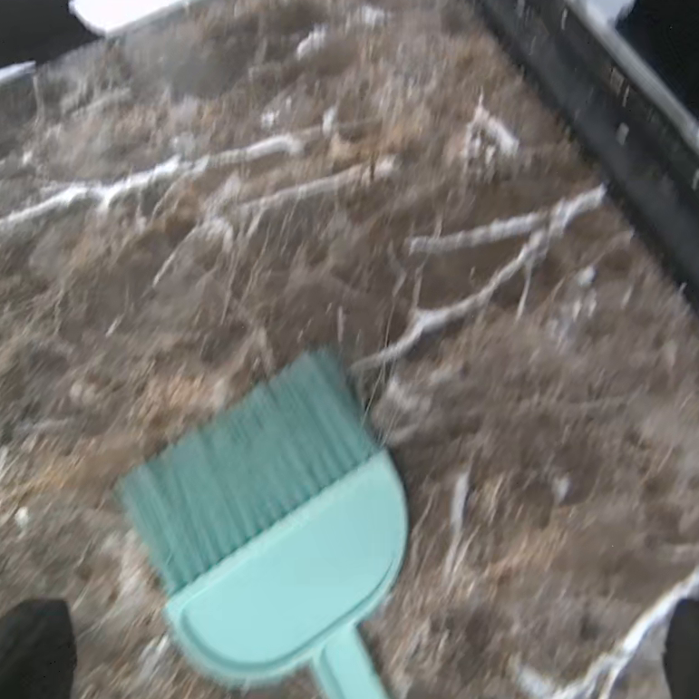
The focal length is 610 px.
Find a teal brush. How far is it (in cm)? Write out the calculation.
Position in the image: (268, 507)
Opposite edges: (184, 651), (399, 568)
Size in the image = √((399 − 184)² + (651 − 568)²) = 230 px
Real size ≈ 10.4 cm
Distance from the camera = focal length × real size ÷ size in the image = 610 × 10.4 ÷ 230 = 27.6 cm
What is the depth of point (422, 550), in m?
0.285
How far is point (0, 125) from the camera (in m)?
0.461
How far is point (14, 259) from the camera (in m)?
0.400
